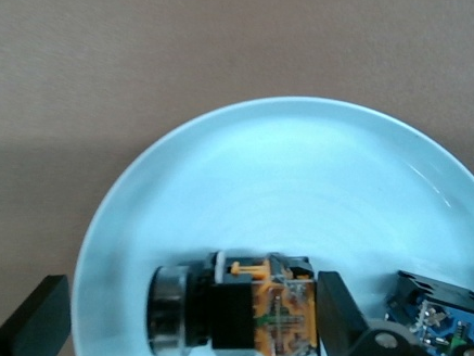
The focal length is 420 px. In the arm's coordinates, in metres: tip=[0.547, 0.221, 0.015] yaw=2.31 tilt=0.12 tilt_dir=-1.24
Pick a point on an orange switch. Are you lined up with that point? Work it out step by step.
Orange switch: pixel (235, 308)
Spot straight below the gripper: (196, 282)
Offset right in the picture ≈ 0.016 m
Offset up in the picture ≈ -0.008 m
Picture right, in the arm's axes = (cos(yaw), sin(yaw)) = (cos(2.31), sin(2.31)) = (-0.674, 0.739)
Picture up, in the arm's axes = (-sin(yaw), cos(yaw)) = (-0.739, -0.674)
Move = offset right * picture right + offset up * picture up = 0.016 * (-0.674, 0.739) + (-0.008) * (-0.739, -0.674) = (-0.005, 0.017) m
Target = tip + move = (0.547, 0.221) + (-0.005, 0.017) = (0.542, 0.238) m
Length of the move = sqrt((-0.005)^2 + 0.017^2) = 0.018 m
Lined up (within 0.02 m)? 0.018 < 0.02, so yes
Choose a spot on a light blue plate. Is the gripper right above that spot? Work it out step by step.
Light blue plate: pixel (307, 163)
Spot straight below the gripper: (196, 282)
Offset right in the picture ≈ 0.045 m
Offset up in the picture ≈ 0.043 m
Picture right, in the arm's axes = (cos(yaw), sin(yaw)) = (cos(2.31), sin(2.31)) = (-0.674, 0.739)
Picture up, in the arm's axes = (-sin(yaw), cos(yaw)) = (-0.739, -0.674)
Move = offset right * picture right + offset up * picture up = 0.045 * (-0.674, 0.739) + 0.043 * (-0.739, -0.674) = (-0.062, 0.004) m
Target = tip + move = (0.547, 0.221) + (-0.062, 0.004) = (0.485, 0.225) m
Length of the move = sqrt((-0.062)^2 + 0.004^2) = 0.062 m
Lined up (within 0.02 m)? 0.062 >= 0.02, so no
